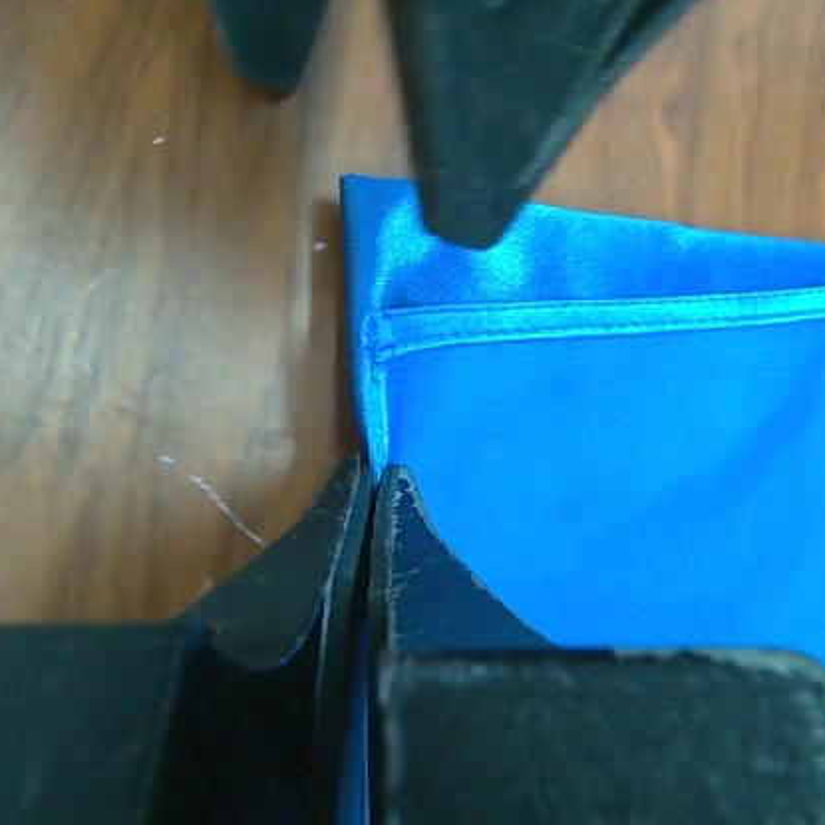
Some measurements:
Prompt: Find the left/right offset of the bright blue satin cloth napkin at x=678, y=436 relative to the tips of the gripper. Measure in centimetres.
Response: right 7.0

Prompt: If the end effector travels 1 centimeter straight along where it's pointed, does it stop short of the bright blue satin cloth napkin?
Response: yes

